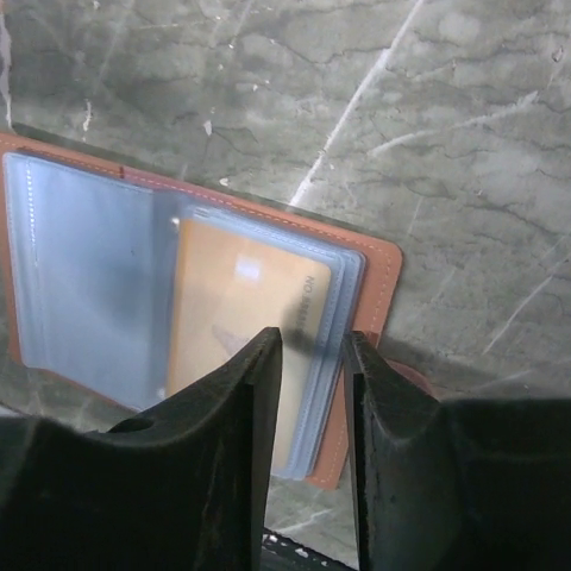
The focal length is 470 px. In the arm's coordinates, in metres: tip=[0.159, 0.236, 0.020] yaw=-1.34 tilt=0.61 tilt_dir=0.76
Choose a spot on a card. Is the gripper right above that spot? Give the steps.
Card: pixel (240, 286)
Going straight down, the gripper lands at: (322, 332)
Offset right in the image ≈ -0.028 m
Offset up in the image ≈ 0.012 m
Image right, in the arm's axes = (cos(yaw), sin(yaw)) = (cos(-1.34), sin(-1.34)) = (0.229, -0.973)
Image up, in the arm's axes = (-sin(yaw), cos(yaw)) = (0.973, 0.229)
Move = offset right * image right + offset up * image up = -0.028 * (0.229, -0.973) + 0.012 * (0.973, 0.229) = (0.005, 0.030) m
Target = tip + move = (0.159, 0.236) + (0.005, 0.030) = (0.164, 0.266) m
Length of the move = sqrt(0.005^2 + 0.030^2) = 0.030 m
Lined up (within 0.02 m)? 0.030 >= 0.02, so no
